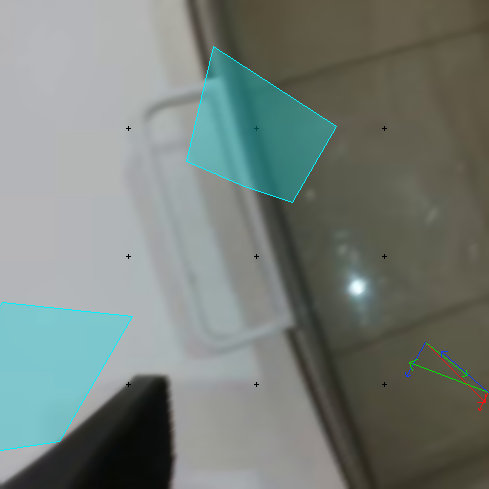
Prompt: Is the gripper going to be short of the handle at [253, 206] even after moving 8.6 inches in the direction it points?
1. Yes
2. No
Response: 2

